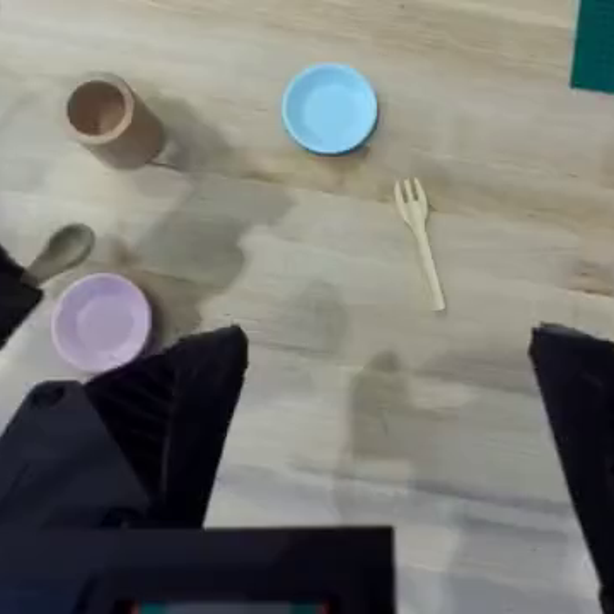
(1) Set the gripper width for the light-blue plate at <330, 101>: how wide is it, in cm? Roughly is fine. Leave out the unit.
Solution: 8
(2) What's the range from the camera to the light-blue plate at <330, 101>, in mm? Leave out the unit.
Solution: 528
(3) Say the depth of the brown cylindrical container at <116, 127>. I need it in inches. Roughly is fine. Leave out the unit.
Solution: 18
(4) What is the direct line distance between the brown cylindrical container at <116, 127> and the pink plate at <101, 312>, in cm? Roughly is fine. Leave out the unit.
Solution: 15
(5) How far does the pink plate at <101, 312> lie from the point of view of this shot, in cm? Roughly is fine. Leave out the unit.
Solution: 50
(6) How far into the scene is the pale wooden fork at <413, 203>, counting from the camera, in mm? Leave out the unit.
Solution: 516
